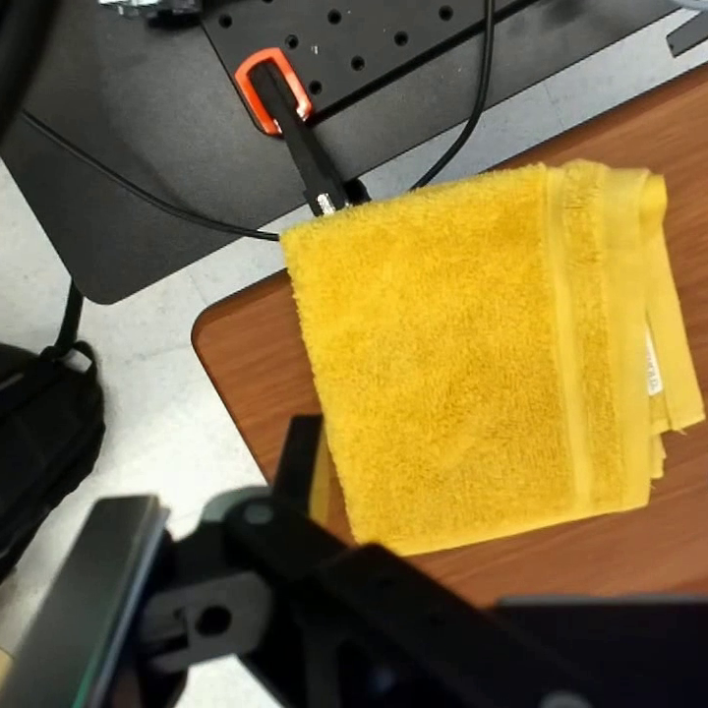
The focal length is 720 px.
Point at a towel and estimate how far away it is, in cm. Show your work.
Location: (458, 365)
Opposite edges: (317, 394), (682, 315)
Size in the image = sqrt((682 - 317)^2 + (394 - 315)^2) = 373 px
Physical size ≈ 17.2 cm
Distance = focal length * physical size / size in the image = 720 * 17.2 / 373 = 33.2 cm
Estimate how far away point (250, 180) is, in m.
0.408
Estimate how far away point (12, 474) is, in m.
0.992
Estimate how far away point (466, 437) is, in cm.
34.1
